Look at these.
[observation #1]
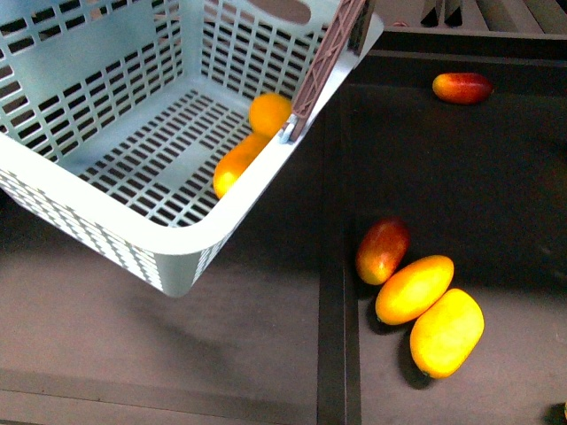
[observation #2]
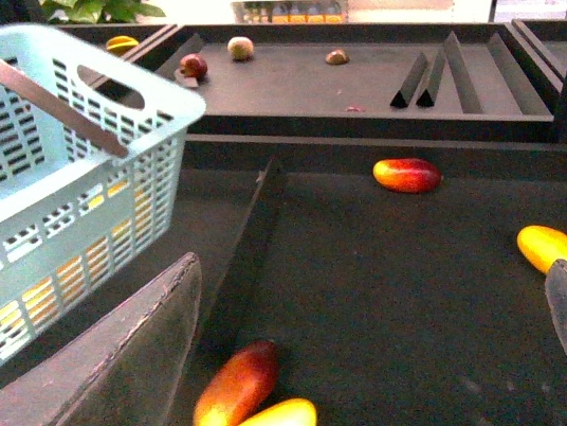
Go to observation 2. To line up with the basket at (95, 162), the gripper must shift left.
